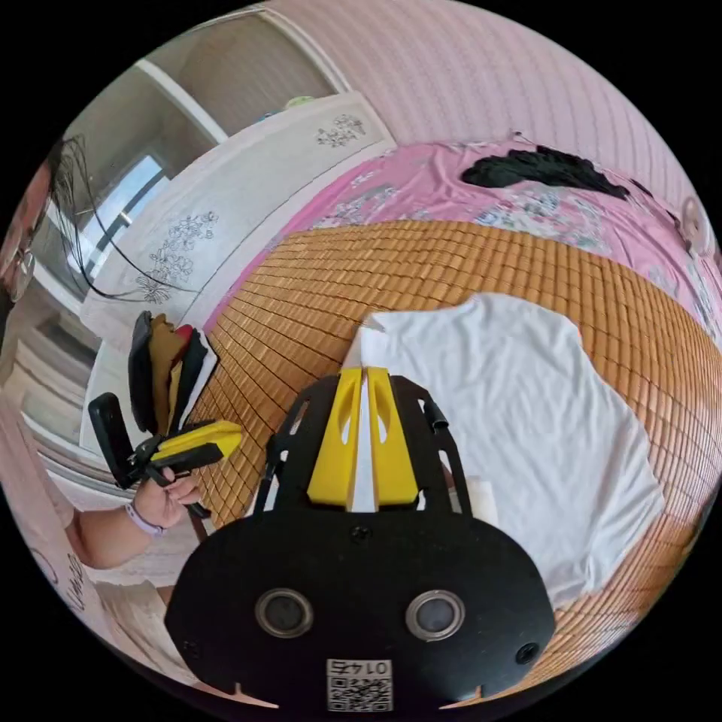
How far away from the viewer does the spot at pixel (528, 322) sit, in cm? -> Approx. 24.6 centimetres
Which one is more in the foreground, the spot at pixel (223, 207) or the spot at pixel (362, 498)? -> The spot at pixel (362, 498)
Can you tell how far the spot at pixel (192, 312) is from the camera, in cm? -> Approx. 73.8 centimetres
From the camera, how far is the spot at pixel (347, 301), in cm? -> Approx. 42.7 centimetres
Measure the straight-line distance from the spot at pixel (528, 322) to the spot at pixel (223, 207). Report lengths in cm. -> Approx. 113.3 centimetres
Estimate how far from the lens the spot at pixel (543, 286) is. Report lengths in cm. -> Approx. 26.1 centimetres
